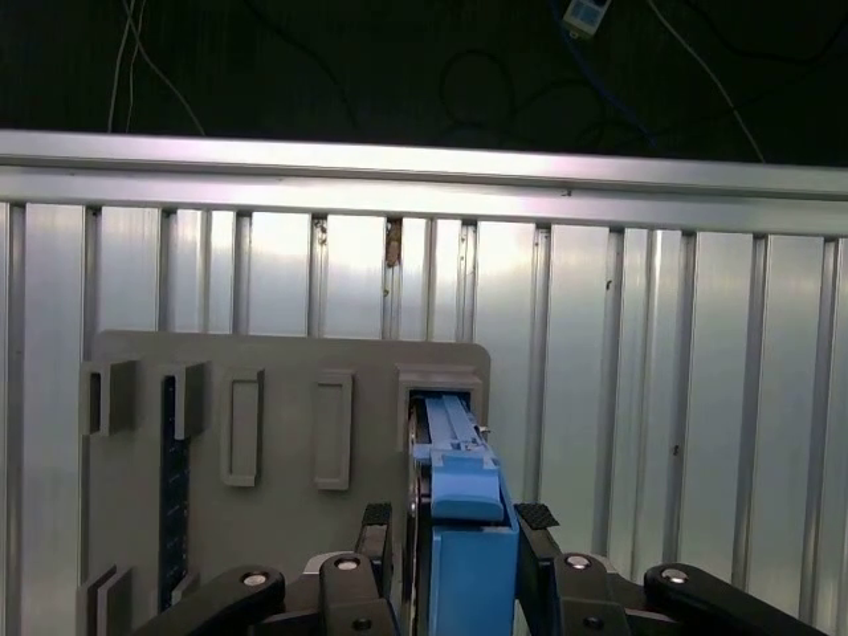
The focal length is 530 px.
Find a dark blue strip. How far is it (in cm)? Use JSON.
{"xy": [174, 489], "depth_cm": 25.8}
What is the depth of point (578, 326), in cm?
28.4
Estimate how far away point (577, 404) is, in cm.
28.5
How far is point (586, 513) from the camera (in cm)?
28.7
